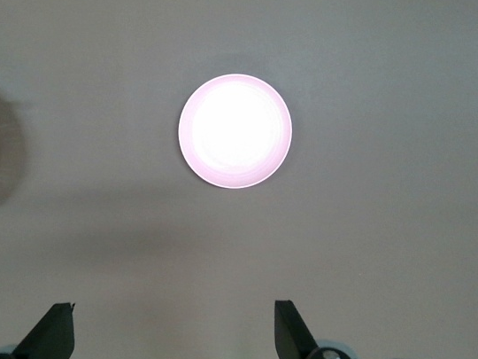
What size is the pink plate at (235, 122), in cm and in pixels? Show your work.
True span ~ 19.8 cm
Opposite edges: (235, 74), (235, 188)
Span in the image = 188 - 74 = 114 px
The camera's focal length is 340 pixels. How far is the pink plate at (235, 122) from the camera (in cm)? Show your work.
Distance = focal length * true span / span in the image = 340 * 19.8 / 114 = 59.1 cm
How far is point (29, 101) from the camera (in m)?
0.616
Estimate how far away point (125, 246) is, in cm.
65.5
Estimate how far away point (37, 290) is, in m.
0.670
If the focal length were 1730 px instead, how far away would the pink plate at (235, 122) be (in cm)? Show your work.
Distance = focal length * true span / span in the image = 1730 * 19.8 / 114 = 300.5 cm
